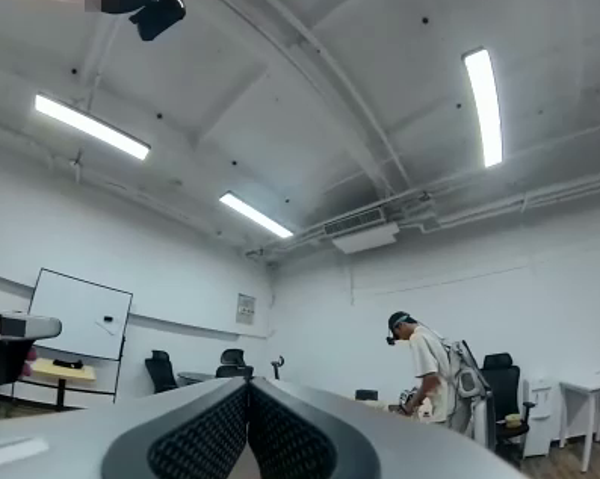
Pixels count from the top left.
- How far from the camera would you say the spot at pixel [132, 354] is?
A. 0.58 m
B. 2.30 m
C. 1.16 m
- B. 2.30 m
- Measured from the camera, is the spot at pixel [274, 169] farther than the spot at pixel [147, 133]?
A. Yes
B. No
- A. Yes
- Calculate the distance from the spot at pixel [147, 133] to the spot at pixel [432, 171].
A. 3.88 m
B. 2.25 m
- A. 3.88 m
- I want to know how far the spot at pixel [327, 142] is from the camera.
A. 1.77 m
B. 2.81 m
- B. 2.81 m
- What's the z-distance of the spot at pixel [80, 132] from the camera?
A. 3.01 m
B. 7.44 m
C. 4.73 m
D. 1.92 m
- D. 1.92 m
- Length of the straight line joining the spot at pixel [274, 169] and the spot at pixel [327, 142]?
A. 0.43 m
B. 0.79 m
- B. 0.79 m
